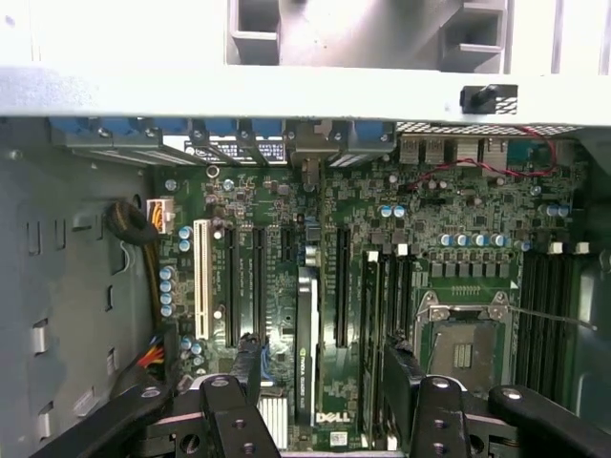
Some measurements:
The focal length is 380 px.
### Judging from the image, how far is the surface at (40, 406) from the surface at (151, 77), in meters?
0.146

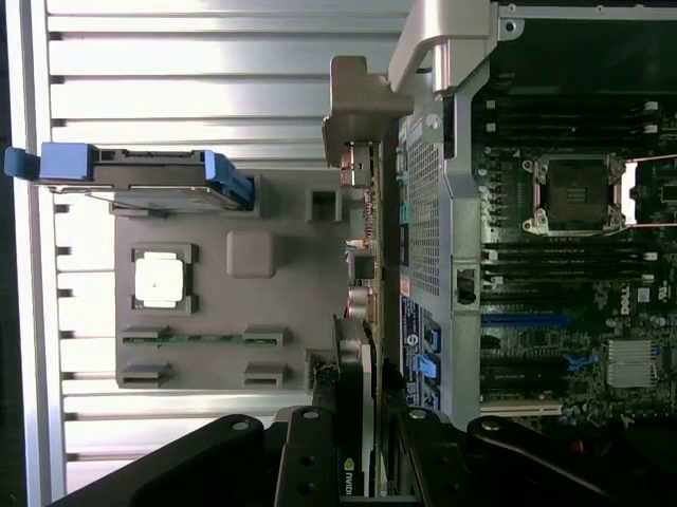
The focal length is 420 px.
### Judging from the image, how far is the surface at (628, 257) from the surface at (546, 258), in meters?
0.079

